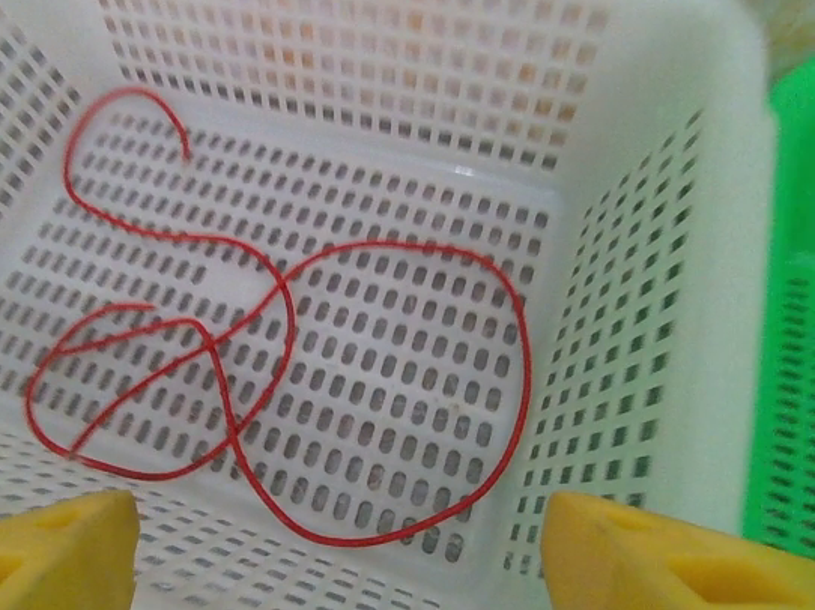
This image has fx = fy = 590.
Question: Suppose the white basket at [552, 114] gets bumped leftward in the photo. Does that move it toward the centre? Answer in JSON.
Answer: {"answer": "yes"}

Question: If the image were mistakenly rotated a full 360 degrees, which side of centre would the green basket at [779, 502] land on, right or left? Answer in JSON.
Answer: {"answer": "right"}

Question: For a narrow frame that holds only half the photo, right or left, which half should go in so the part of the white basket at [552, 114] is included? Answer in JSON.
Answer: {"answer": "right"}

